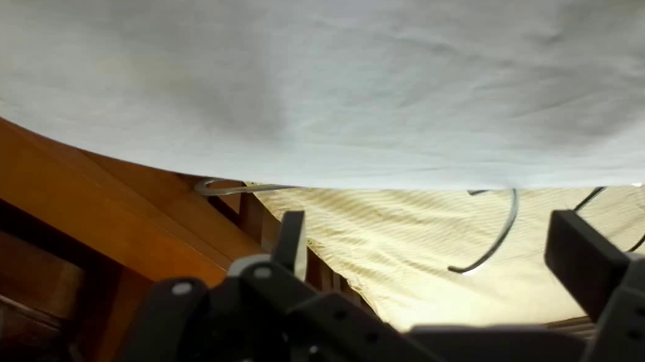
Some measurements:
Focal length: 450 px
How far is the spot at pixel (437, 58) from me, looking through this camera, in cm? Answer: Around 10.5 centimetres
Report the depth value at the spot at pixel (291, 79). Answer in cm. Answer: Around 11.0 centimetres
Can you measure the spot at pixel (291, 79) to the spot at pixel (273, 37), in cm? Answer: Around 1.4 centimetres
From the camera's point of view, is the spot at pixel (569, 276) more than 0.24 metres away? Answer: No
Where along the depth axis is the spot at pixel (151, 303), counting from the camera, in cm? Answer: Around 10.4 centimetres
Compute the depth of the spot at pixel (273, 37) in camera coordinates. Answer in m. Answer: Around 0.097 metres
